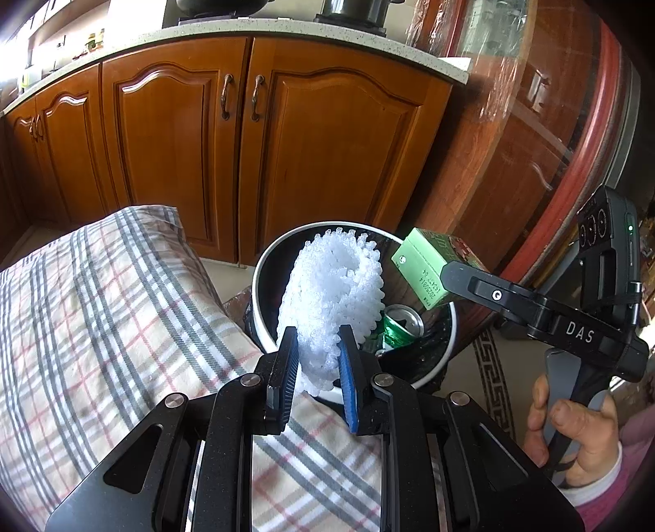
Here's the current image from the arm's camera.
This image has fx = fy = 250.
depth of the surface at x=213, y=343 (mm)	177
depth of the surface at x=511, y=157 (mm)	343
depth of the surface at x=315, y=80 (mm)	424
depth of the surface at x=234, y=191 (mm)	629
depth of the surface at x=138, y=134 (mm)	486
